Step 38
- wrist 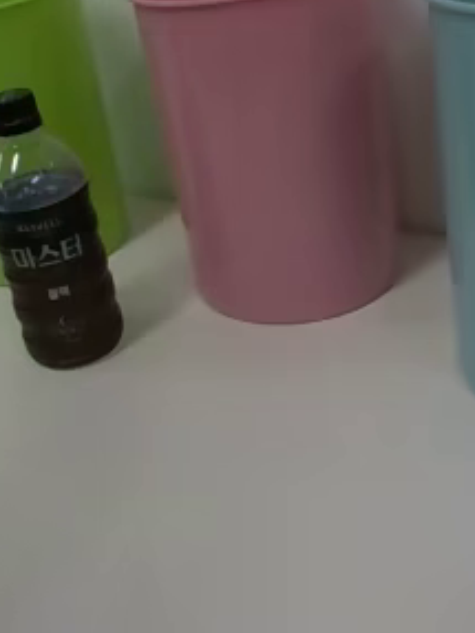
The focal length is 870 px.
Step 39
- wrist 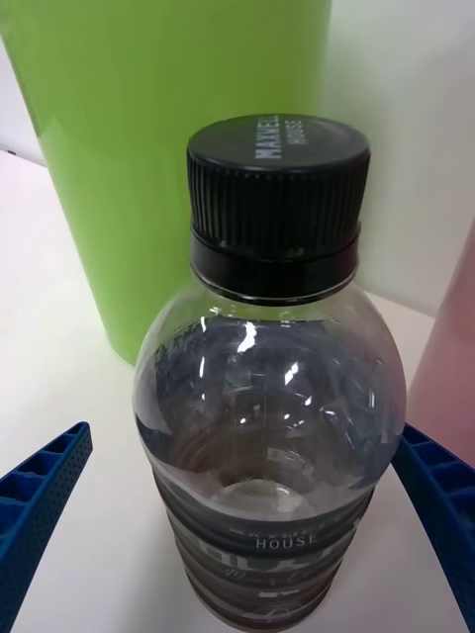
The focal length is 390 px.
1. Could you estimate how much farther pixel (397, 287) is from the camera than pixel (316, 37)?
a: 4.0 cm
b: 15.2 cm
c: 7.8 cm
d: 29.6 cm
b: 15.2 cm
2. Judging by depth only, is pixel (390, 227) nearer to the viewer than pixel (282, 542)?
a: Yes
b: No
b: No
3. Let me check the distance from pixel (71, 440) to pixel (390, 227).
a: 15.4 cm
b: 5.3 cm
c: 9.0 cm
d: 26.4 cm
d: 26.4 cm
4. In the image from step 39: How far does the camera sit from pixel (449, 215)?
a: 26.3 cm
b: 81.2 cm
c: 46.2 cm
a: 26.3 cm
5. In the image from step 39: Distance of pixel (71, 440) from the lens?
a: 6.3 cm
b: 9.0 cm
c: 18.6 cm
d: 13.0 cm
d: 13.0 cm
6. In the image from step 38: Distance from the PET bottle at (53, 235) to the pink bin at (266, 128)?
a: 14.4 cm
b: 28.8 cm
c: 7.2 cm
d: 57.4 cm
a: 14.4 cm
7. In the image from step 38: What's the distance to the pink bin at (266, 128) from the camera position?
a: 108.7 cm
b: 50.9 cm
b: 50.9 cm
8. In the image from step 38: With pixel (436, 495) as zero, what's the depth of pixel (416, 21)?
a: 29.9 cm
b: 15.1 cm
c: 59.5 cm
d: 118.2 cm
b: 15.1 cm
